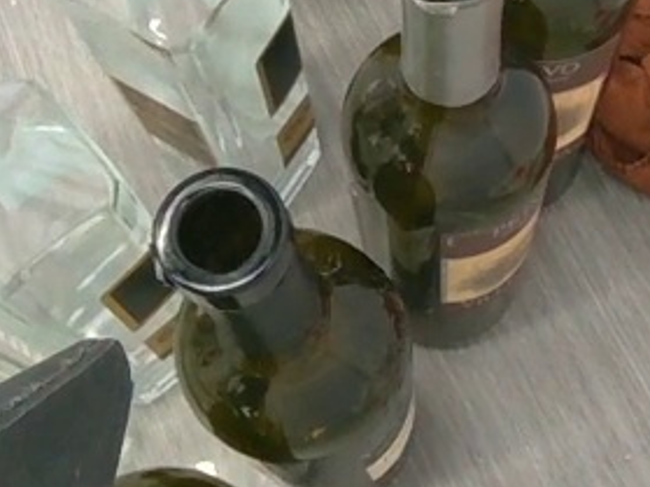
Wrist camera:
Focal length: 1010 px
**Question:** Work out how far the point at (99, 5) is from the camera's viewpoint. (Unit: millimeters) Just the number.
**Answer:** 360

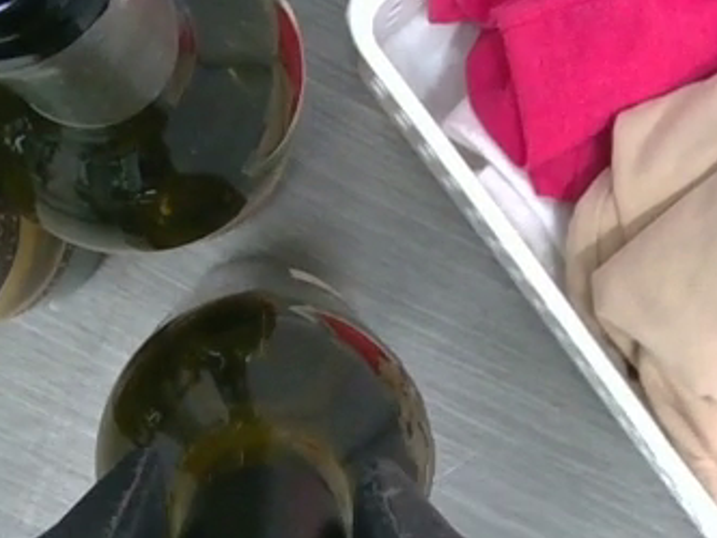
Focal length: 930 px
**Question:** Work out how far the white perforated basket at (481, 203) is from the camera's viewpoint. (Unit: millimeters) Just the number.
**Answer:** 303

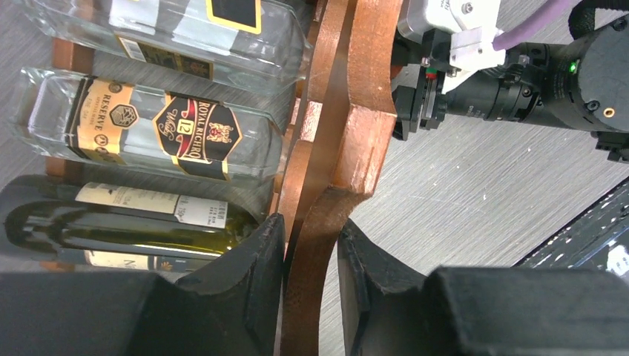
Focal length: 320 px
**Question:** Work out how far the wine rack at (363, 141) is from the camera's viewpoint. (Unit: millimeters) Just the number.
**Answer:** 96

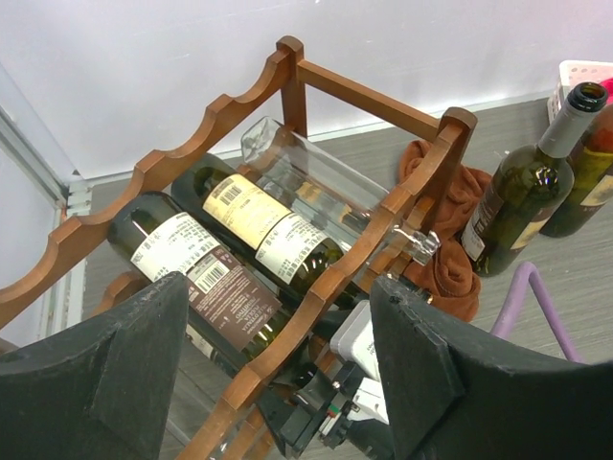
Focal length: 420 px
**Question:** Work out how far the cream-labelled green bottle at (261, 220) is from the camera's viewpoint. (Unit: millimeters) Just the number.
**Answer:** 421

